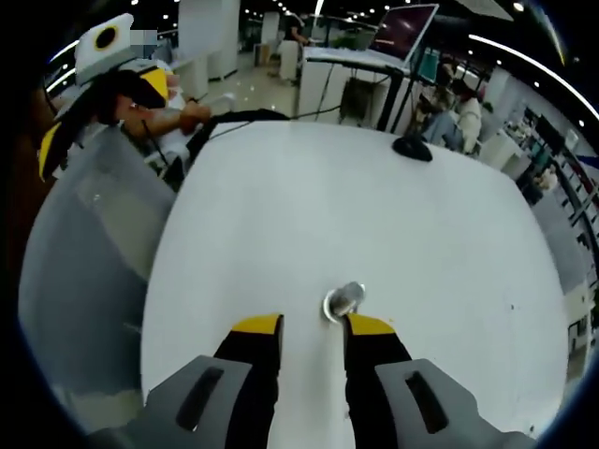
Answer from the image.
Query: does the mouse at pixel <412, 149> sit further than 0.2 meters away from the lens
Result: yes
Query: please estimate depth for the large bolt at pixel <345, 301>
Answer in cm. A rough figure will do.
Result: 14 centimeters
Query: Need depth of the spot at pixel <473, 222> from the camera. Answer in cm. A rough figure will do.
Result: 29 centimeters
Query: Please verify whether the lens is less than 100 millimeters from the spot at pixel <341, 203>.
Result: no
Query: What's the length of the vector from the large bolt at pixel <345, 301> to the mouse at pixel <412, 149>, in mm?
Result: 387 millimeters
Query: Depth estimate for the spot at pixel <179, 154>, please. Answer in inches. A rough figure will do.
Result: 20 inches
